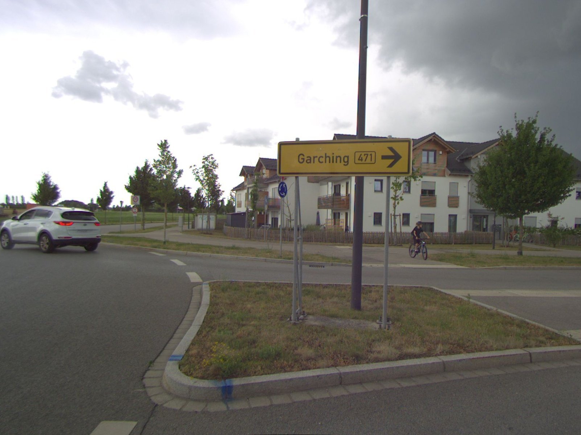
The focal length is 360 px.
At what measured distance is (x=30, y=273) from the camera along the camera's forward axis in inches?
310

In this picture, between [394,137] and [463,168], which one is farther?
[463,168]

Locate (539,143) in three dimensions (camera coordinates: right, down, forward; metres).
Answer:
(12.19, -3.46, 17.41)

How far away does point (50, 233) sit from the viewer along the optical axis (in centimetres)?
1258

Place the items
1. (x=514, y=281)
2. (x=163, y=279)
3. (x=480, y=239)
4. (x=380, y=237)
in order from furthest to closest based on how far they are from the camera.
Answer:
(x=480, y=239) → (x=380, y=237) → (x=514, y=281) → (x=163, y=279)

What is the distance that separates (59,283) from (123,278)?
45.7 inches

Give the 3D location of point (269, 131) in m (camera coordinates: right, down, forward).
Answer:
(-0.27, -1.10, 4.75)

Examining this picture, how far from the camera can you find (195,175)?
3263 centimetres

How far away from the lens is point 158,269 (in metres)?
9.16

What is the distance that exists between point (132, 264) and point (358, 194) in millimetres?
24509

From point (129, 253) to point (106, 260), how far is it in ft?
6.97

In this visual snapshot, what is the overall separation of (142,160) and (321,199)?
20461mm

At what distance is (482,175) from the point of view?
1912 centimetres

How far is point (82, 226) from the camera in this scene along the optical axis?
12769 millimetres

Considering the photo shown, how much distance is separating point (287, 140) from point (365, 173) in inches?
43.9

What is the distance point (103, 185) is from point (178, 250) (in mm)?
46512

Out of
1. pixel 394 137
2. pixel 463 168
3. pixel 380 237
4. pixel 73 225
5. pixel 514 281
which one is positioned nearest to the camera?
pixel 394 137

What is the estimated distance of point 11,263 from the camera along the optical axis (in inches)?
367

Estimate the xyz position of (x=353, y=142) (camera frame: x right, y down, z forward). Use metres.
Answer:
(0.81, -0.93, 4.60)

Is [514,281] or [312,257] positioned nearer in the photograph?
[514,281]

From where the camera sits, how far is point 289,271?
9563mm

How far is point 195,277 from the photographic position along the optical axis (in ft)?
26.5

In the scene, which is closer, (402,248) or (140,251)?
(140,251)
